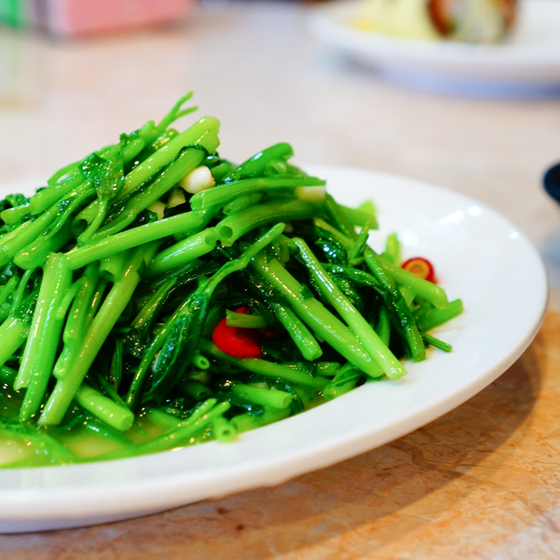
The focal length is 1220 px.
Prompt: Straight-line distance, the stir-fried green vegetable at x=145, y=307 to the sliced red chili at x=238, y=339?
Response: 3.1 cm.

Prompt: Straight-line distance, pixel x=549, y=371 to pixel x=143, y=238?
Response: 15.0 cm.

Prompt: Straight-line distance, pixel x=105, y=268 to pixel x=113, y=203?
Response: 2.5 cm.

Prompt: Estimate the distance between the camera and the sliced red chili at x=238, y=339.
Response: 37.7 cm.

